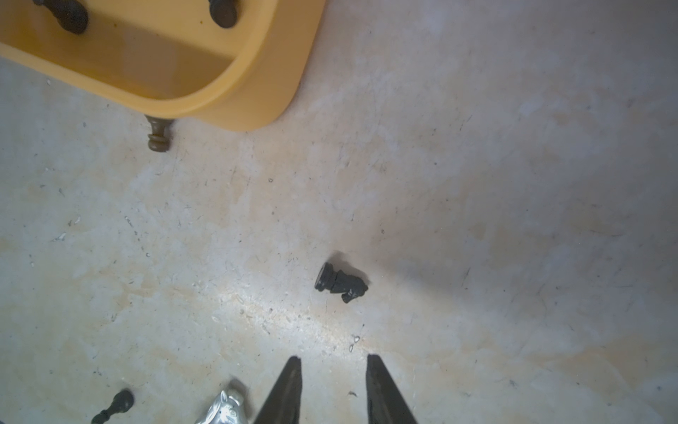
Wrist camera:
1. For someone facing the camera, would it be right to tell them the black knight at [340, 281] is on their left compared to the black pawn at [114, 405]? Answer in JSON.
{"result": "yes"}
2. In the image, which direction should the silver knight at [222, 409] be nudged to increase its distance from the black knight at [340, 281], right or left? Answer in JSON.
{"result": "left"}
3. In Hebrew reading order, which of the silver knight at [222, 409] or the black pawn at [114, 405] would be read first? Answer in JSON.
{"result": "the silver knight"}
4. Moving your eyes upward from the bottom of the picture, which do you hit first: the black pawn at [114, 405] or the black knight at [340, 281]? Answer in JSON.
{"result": "the black pawn"}
